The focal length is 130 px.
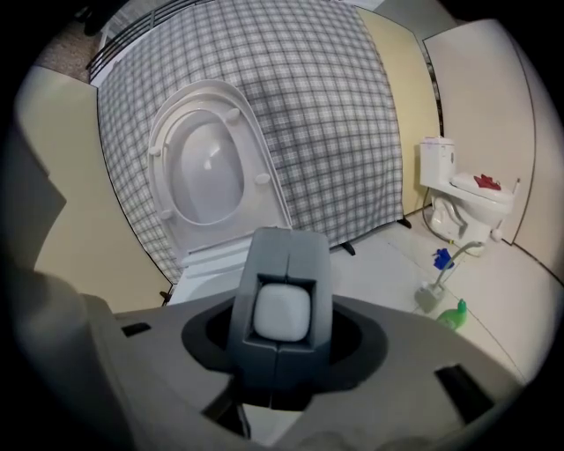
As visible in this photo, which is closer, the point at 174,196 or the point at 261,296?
the point at 261,296

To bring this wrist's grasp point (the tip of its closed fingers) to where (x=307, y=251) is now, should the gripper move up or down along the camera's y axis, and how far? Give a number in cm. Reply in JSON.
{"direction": "up", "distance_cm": 3.8}

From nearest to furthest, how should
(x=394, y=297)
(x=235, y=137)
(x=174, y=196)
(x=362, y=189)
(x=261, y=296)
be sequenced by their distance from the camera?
(x=261, y=296), (x=235, y=137), (x=174, y=196), (x=394, y=297), (x=362, y=189)

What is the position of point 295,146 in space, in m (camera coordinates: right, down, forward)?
(0.061, -0.353, 0.556)

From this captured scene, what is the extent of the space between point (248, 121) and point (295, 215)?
0.494m

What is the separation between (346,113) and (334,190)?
1.372 ft

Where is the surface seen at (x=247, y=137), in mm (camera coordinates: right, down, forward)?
(-89, -220, 300)

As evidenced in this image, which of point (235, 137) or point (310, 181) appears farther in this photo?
point (310, 181)

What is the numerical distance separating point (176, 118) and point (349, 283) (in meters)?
0.964

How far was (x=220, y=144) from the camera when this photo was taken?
0.340m

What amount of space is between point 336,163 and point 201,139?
0.603 meters

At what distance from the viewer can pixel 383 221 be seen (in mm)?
841

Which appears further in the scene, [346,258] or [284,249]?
[346,258]

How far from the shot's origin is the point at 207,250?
37.5cm

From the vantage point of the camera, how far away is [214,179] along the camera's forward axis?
1.202 feet

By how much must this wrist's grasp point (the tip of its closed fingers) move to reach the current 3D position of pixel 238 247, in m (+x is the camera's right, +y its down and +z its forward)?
(-0.117, 0.015, 0.255)

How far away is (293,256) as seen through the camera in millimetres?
68

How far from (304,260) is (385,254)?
917 mm

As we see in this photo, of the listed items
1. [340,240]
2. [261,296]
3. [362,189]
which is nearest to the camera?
[261,296]

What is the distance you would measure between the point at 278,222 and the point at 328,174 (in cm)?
43.6

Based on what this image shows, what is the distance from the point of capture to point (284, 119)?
498mm

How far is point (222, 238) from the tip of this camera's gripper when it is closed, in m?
0.314

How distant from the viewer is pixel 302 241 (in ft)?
0.242

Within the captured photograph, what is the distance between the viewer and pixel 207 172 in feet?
1.174

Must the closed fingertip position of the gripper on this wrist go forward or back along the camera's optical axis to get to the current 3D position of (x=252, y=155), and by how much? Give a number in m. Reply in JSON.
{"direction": "forward", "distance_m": 0.206}

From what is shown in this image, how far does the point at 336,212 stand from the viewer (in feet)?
2.427

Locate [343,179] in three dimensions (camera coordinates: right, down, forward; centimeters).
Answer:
(33.1, -24.3, 66.5)
